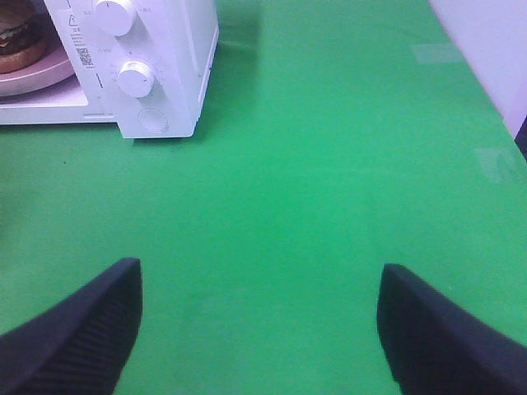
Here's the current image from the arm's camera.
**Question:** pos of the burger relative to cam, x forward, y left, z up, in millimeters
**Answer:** (569, 330, 190)

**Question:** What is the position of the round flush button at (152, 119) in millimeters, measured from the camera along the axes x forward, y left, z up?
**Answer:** (506, 137, 77)

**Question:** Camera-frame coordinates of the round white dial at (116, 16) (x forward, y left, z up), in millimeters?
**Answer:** (396, 141, 158)

